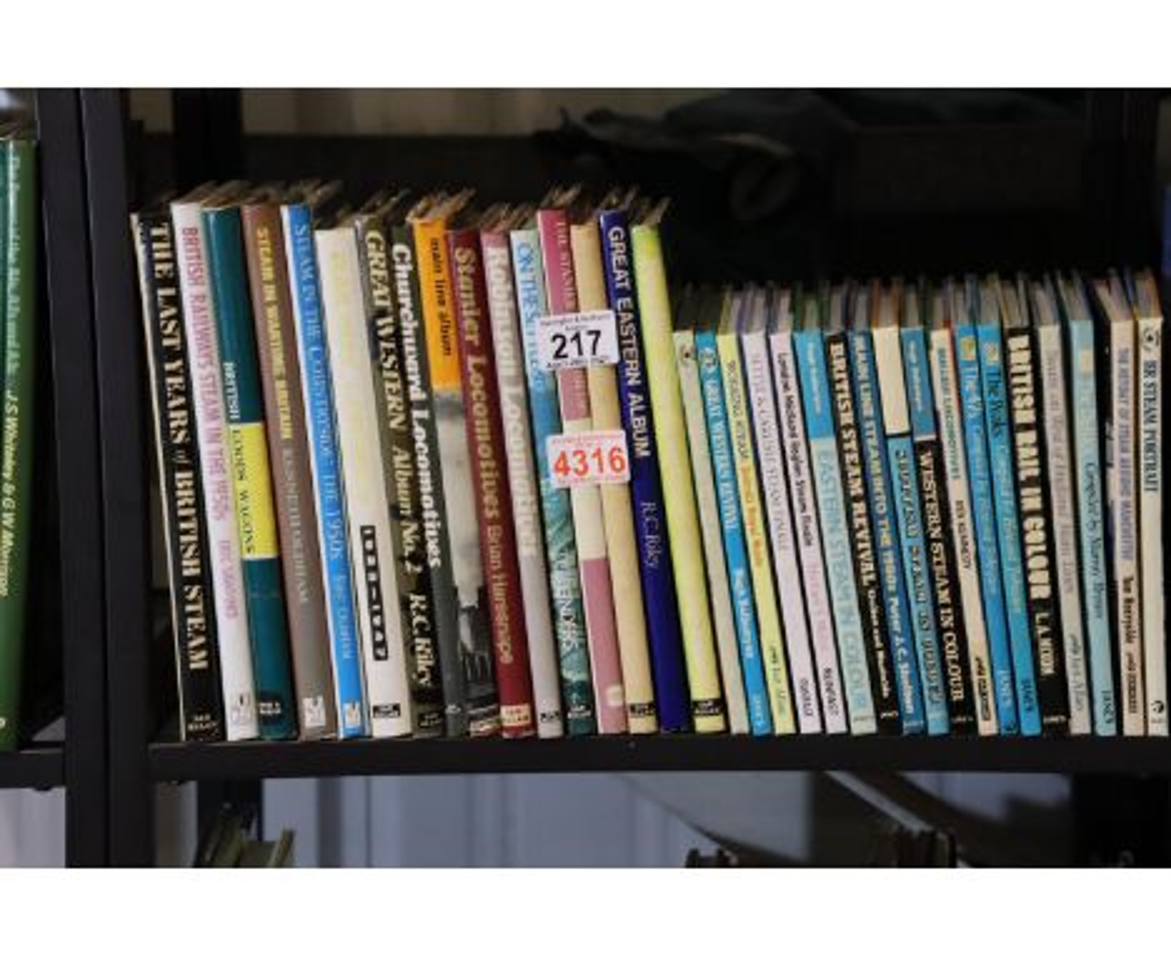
If you measured the red book spine @ [494, 486] with a tape, what would you get along its longest side?
0.26 m

From this photo, how wide is the green book spine @ [253, 476]?
0.02 m

Let me know the length of the blue book spine @ [324, 471].
0.28 m

